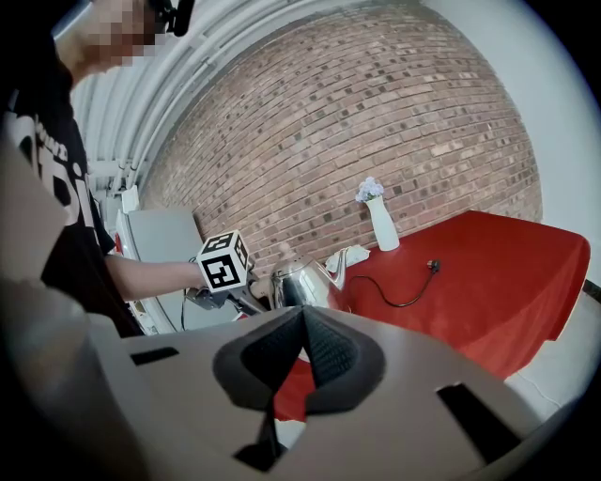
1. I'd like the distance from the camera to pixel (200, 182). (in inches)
38.5 in
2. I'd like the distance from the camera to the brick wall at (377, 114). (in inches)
20.6 in
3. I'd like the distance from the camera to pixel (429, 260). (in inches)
14.3 in
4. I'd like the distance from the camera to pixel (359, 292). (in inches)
15.9 in
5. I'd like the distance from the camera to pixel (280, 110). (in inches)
26.2 in
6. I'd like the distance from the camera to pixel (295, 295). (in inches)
9.5 in
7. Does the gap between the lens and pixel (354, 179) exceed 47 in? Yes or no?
no
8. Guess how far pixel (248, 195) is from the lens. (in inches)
34.0 in
